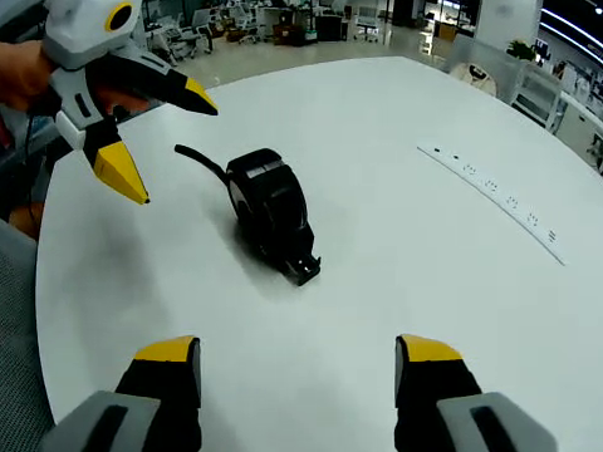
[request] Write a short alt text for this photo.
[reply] A black tape measure sits on a white table with yellow-tipped grippers around it in an office.
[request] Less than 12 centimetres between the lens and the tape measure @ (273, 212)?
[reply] no
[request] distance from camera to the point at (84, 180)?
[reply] 32.3 centimetres
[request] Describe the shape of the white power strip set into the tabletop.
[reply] Long, narrow rectangle
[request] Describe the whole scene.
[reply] A white table with a curved edge holds a black object with a wrist strap, and a white strip of power outlets is set into its surface. Gripper fingers with yellow tips show at the bottom, and another gripper with yellow tips, held by a hand, reaches in from the upper left. Behind the table is an open office with desks, chairs and boxes.
